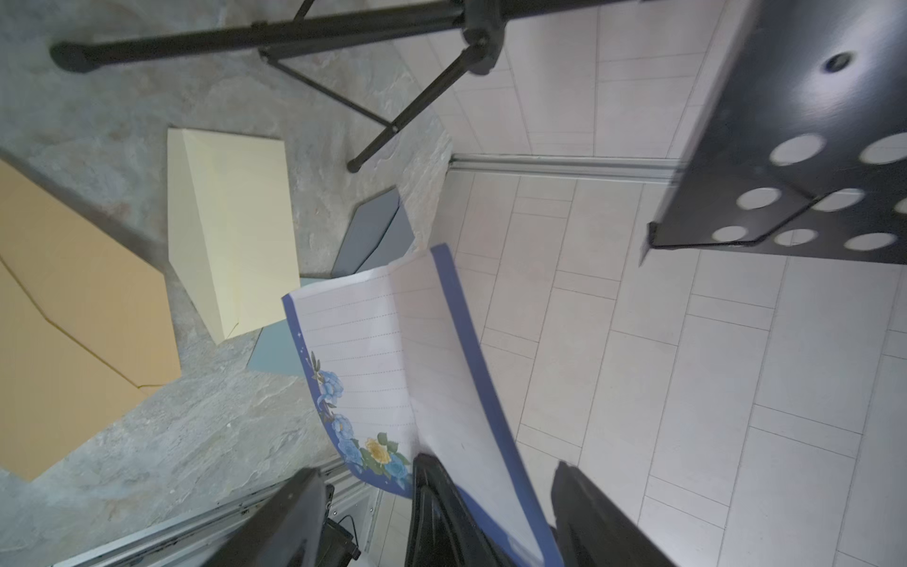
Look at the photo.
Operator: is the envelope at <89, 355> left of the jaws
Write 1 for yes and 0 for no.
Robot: 1
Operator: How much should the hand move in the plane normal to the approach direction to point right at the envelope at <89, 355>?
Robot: left: 32.1 centimetres, then down: 8.6 centimetres
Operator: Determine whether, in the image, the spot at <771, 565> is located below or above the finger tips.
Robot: below
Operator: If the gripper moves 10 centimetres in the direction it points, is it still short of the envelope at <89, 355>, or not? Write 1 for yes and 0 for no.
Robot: 1
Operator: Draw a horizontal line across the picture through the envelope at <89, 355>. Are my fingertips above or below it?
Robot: below
